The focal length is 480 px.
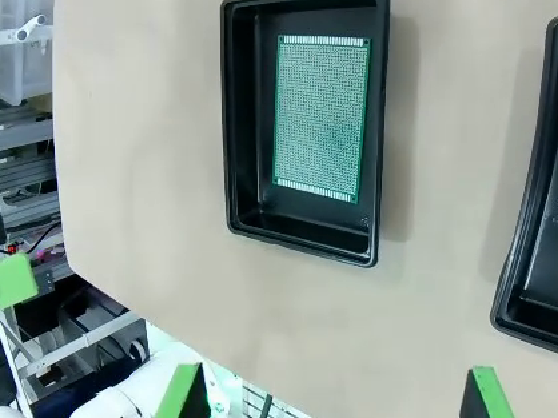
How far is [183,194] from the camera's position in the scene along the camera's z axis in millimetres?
475

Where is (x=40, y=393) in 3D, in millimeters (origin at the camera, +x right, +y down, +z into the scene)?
(-1606, 1172, 2734)

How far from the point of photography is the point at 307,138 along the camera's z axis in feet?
1.19

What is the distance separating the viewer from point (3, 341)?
148.3 cm

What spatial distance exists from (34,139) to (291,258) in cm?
141.8

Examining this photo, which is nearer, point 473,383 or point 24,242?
point 473,383

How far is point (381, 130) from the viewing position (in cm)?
29.7

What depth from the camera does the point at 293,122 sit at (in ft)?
1.21

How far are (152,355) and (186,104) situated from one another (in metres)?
0.55

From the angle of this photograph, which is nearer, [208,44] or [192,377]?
[192,377]

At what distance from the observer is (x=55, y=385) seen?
2737 mm

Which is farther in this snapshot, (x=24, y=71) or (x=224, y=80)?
(x=24, y=71)

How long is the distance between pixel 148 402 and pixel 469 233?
1.848 feet

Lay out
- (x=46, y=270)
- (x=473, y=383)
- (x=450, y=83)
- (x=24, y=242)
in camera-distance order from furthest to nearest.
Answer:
(x=24, y=242), (x=46, y=270), (x=450, y=83), (x=473, y=383)

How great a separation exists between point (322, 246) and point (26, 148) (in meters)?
2.08

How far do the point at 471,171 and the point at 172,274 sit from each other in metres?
0.35

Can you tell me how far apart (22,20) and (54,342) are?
194.5 centimetres

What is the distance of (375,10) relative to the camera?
30.0 centimetres

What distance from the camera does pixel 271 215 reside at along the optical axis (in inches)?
15.65

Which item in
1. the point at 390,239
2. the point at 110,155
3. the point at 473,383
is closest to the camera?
the point at 473,383

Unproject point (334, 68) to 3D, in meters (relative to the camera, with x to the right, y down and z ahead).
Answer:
(0.038, -0.101, 0.333)

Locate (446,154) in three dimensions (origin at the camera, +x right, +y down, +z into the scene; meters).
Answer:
(0.108, -0.037, 0.298)

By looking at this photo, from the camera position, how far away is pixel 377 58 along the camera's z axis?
0.915 ft
